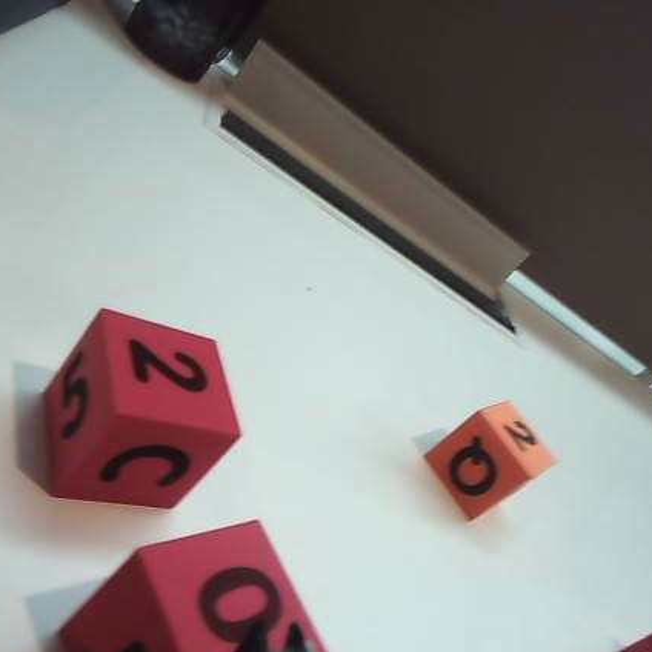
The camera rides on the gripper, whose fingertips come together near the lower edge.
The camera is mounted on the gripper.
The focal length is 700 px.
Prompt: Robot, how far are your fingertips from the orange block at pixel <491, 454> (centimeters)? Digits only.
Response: 34.3

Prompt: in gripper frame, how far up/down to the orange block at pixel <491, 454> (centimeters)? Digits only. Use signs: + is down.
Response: 17.0

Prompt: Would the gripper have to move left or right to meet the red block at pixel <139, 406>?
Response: left

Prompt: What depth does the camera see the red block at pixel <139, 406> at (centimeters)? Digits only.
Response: 23.7

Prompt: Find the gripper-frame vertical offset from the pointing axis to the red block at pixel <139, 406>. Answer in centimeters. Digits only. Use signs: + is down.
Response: 4.6

